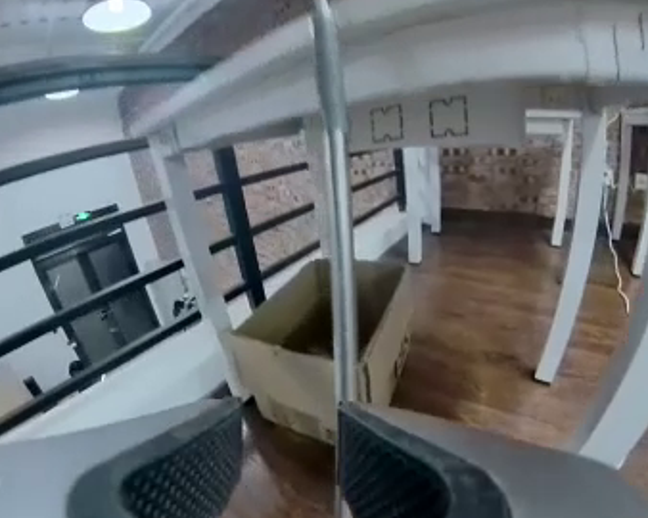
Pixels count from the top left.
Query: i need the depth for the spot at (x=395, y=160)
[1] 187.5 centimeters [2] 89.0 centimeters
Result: [1] 187.5 centimeters
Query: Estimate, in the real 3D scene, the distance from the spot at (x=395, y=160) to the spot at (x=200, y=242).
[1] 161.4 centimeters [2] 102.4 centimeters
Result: [1] 161.4 centimeters
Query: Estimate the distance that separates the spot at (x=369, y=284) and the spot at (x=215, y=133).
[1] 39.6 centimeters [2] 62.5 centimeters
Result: [2] 62.5 centimeters
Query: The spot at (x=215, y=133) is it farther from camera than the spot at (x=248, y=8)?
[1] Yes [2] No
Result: [2] No
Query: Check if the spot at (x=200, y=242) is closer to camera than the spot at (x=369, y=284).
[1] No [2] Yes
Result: [2] Yes
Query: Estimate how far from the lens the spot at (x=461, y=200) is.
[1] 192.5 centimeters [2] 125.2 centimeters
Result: [1] 192.5 centimeters
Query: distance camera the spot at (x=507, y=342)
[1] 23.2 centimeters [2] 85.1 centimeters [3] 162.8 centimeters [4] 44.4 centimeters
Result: [2] 85.1 centimeters
